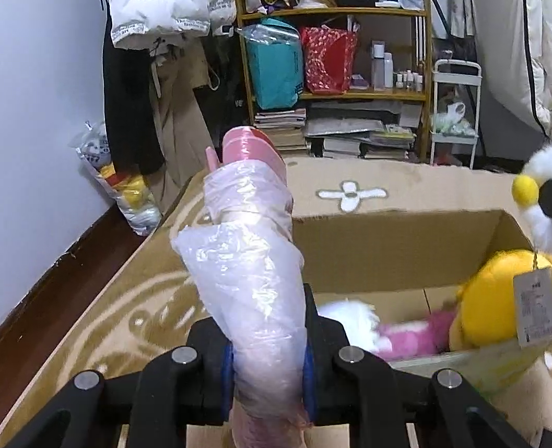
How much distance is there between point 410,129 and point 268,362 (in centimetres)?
130.8

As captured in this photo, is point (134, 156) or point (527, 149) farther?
point (527, 149)

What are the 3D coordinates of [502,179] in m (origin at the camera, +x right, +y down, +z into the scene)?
(0.467, -0.087, 0.539)

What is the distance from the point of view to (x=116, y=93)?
922 millimetres

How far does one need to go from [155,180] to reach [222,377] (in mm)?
1181

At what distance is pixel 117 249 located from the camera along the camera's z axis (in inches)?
49.44

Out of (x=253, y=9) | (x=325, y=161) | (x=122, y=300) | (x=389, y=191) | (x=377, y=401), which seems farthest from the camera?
(x=253, y=9)

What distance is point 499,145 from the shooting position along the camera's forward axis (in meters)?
1.296

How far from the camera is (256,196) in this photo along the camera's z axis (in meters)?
0.105

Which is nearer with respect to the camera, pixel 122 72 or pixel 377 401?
pixel 377 401

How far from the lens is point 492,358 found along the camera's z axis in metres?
0.174

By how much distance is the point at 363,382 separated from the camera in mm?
70

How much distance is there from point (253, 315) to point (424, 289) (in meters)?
0.311

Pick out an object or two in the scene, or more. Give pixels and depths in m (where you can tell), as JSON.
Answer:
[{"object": "yellow plush", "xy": [495, 292], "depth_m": 0.204}, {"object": "clear plastic bag", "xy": [255, 281]}, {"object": "open cardboard box", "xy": [396, 245], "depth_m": 0.301}, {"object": "white plush", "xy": [350, 316]}, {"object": "pink plush", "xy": [417, 334], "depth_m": 0.241}]

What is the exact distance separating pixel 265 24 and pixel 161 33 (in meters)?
0.418

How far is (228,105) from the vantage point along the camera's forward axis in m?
1.235

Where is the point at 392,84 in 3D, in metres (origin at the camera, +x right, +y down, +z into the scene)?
(0.472, -0.554, 1.143)

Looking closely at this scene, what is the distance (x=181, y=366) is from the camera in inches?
2.90
